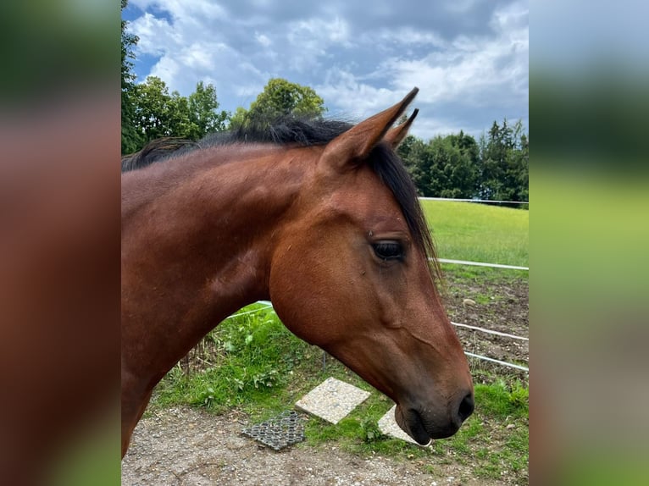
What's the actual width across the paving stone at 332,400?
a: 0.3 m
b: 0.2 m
a: 0.3 m
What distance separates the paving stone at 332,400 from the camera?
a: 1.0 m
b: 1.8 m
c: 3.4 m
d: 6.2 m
c: 3.4 m
